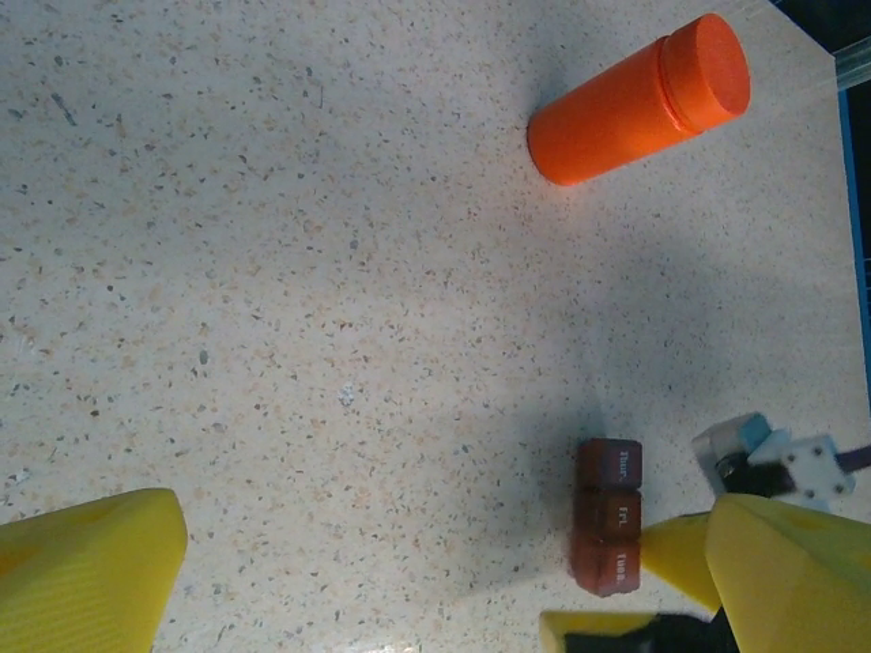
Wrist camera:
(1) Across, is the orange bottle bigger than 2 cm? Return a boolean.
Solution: True
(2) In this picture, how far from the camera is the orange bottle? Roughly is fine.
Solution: About 25 cm.
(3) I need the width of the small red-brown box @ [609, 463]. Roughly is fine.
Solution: About 4 cm.
